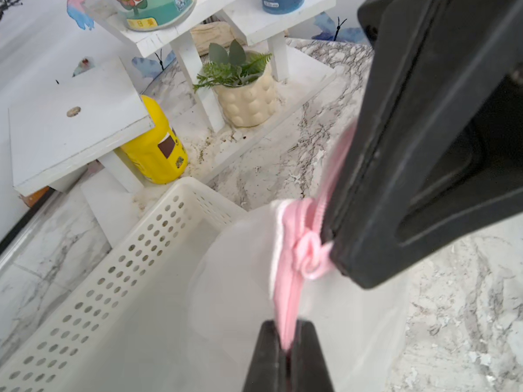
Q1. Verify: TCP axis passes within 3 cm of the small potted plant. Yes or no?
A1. no

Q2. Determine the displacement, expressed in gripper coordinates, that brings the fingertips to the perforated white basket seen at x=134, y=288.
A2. Move 18.9 cm left, 20.9 cm down and 20.8 cm forward.

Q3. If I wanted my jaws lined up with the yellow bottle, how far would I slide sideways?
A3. Best guess: 17.8 cm left.

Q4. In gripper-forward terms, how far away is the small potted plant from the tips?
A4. The small potted plant is 38.6 cm ahead.

